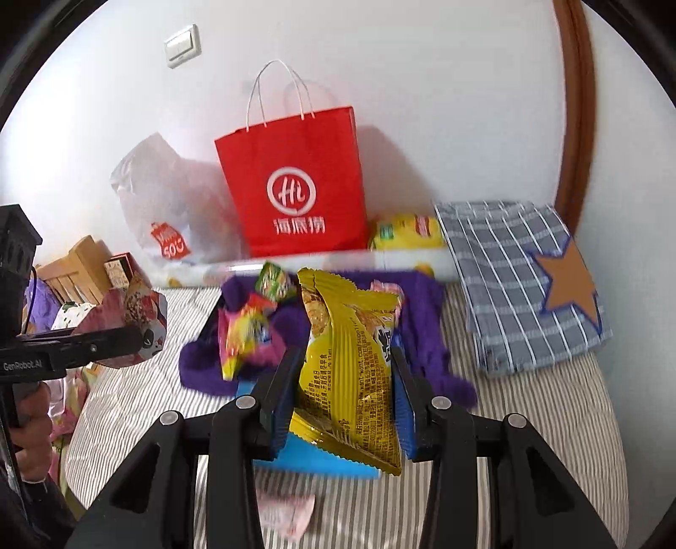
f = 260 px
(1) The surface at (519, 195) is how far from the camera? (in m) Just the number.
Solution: 0.45
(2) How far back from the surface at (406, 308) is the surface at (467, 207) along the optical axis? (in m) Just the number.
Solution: 0.06
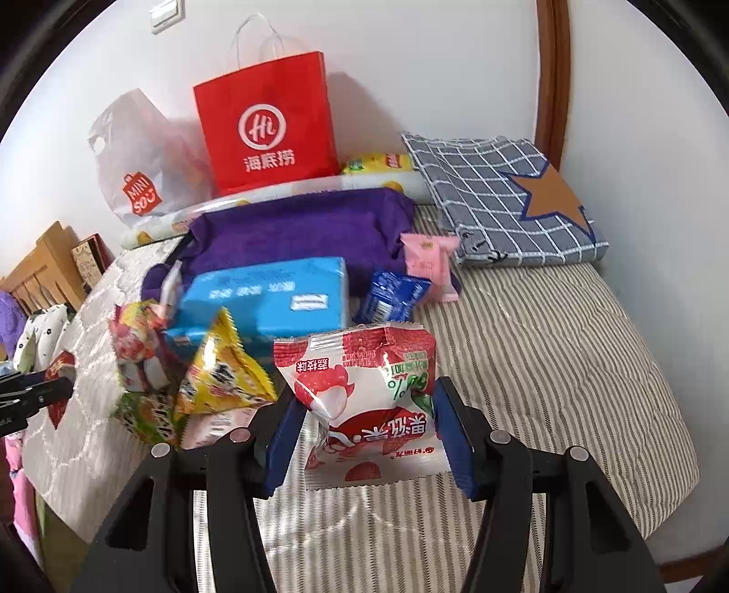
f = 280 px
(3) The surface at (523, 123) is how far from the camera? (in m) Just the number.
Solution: 0.46
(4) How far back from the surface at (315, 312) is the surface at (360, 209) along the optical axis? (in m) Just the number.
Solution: 0.21
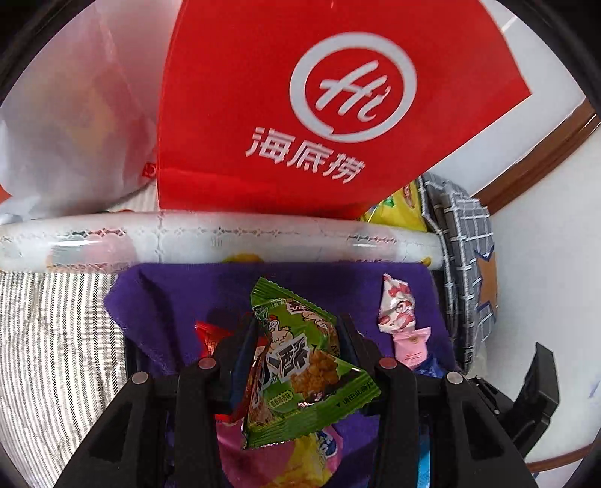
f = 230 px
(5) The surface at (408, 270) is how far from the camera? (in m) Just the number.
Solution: 0.26
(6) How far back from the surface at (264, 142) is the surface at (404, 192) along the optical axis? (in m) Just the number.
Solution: 0.17
